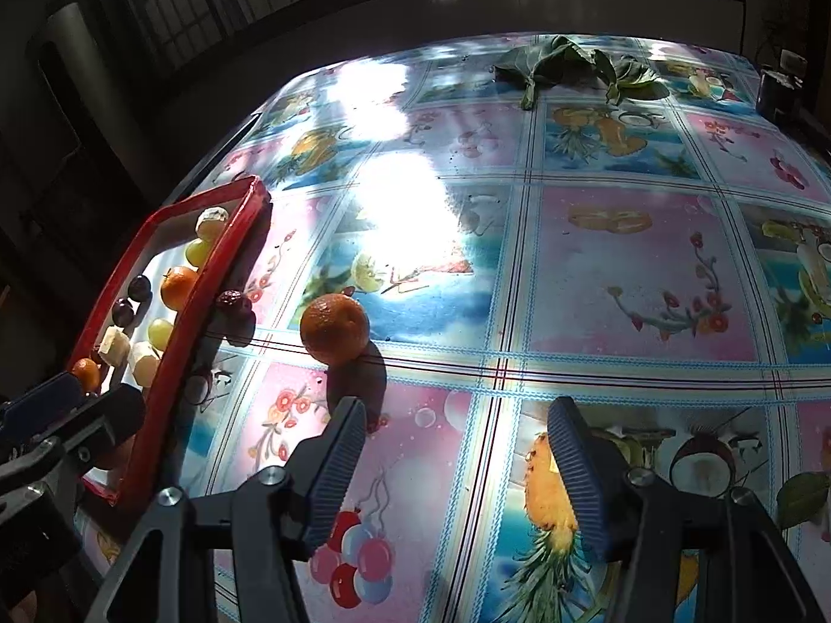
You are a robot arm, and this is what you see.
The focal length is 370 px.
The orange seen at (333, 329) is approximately 3.4cm in width.
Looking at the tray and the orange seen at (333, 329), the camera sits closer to the orange.
